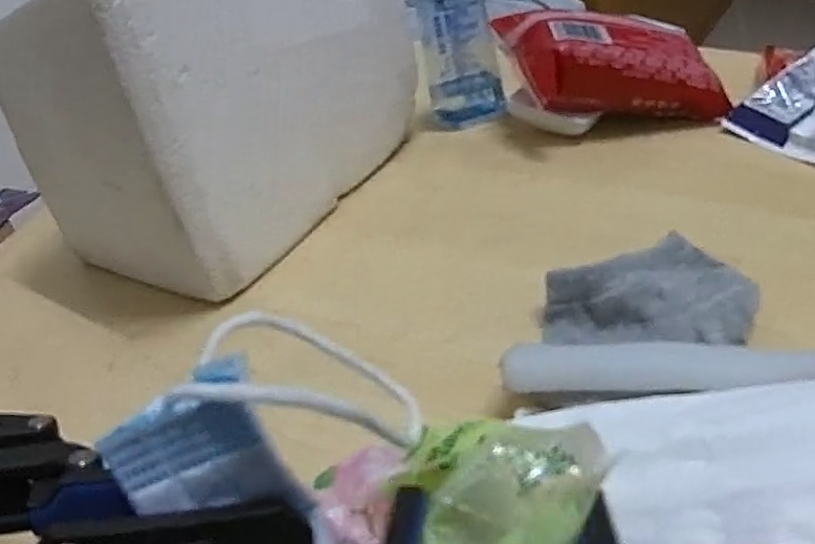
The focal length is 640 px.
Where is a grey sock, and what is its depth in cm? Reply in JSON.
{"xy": [667, 292], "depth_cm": 20.4}
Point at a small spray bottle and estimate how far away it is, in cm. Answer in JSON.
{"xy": [464, 74], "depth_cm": 35.3}
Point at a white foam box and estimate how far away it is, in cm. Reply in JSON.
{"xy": [208, 84], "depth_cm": 22.6}
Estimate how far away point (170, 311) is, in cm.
27.5
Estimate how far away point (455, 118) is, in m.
0.371
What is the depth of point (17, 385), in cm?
25.5
